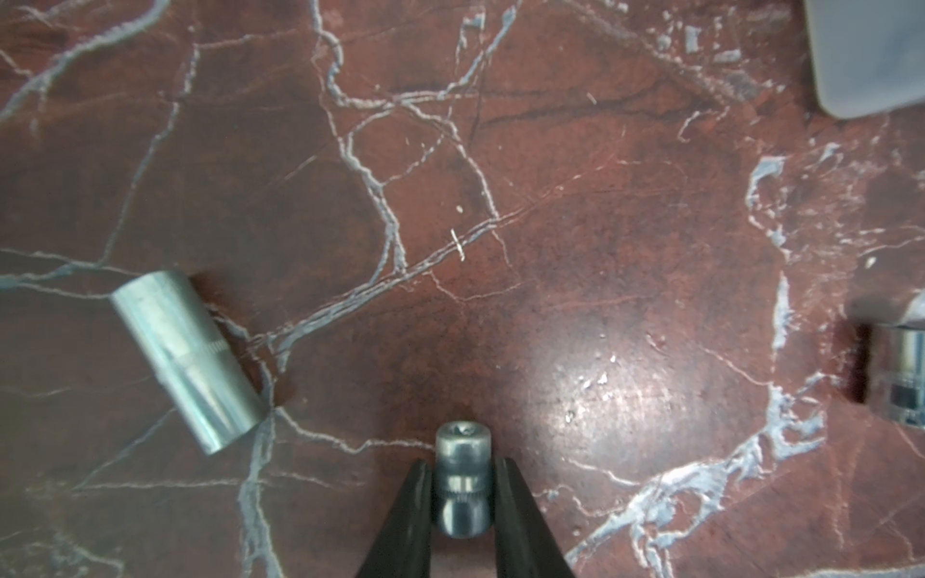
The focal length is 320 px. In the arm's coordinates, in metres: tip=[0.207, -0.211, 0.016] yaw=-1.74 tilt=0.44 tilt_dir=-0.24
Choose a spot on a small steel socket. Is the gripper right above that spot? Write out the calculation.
Small steel socket: pixel (461, 481)
Going straight down, the gripper lands at: (461, 470)
Gap right in the picture ≈ 0.000 m
Gap up in the picture ≈ 0.002 m
Picture right, in the arm's axes = (cos(yaw), sin(yaw)) = (cos(-1.74), sin(-1.74)) = (-0.168, -0.986)
Picture up, in the arm's axes = (-sin(yaw), cos(yaw)) = (0.986, -0.168)
Move = gap right × picture right + gap up × picture up = 0.000 × (-0.168, -0.986) + 0.002 × (0.986, -0.168) = (0.002, 0.000) m
Target = tip + move = (0.207, -0.211) + (0.002, 0.000) = (0.209, -0.211) m
Distance to move = √(0.002² + 0.000²) = 0.002 m
Lined up (within 0.02 m)? 0.002 < 0.02, so yes
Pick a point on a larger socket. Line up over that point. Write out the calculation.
Larger socket: pixel (187, 360)
Going straight down, the gripper lands at: (461, 470)
Gap right in the picture ≈ -0.074 m
Gap up in the picture ≈ 0.033 m
Picture right, in the arm's axes = (cos(yaw), sin(yaw)) = (cos(-1.74), sin(-1.74)) = (-0.168, -0.986)
Picture up, in the arm's axes = (-sin(yaw), cos(yaw)) = (0.986, -0.168)
Move = gap right × picture right + gap up × picture up = -0.074 × (-0.168, -0.986) + 0.033 × (0.986, -0.168) = (0.045, 0.067) m
Target = tip + move = (0.207, -0.211) + (0.045, 0.067) = (0.252, -0.144) m
Distance to move = √(0.045² + 0.067²) = 0.081 m
Lined up before moving (within 0.02 m)? 0.081 ≥ 0.02, so no
